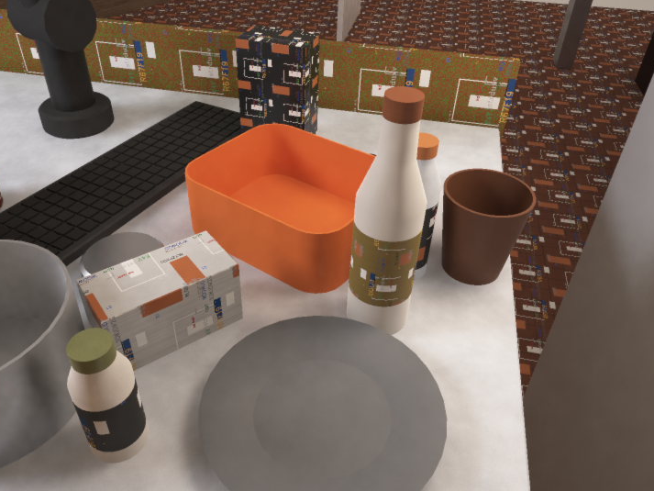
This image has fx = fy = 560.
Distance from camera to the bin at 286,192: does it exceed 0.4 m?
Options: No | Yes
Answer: Yes
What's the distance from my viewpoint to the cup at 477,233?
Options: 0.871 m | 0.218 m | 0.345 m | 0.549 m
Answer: 0.549 m
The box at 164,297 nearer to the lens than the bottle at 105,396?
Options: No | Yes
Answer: No
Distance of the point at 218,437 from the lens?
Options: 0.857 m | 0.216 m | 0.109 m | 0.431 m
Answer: 0.431 m
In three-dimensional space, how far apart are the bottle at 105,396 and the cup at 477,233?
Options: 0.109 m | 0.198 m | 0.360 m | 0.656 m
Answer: 0.360 m
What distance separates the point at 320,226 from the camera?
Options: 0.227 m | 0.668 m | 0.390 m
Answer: 0.668 m
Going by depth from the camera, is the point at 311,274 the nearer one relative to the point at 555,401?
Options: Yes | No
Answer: Yes
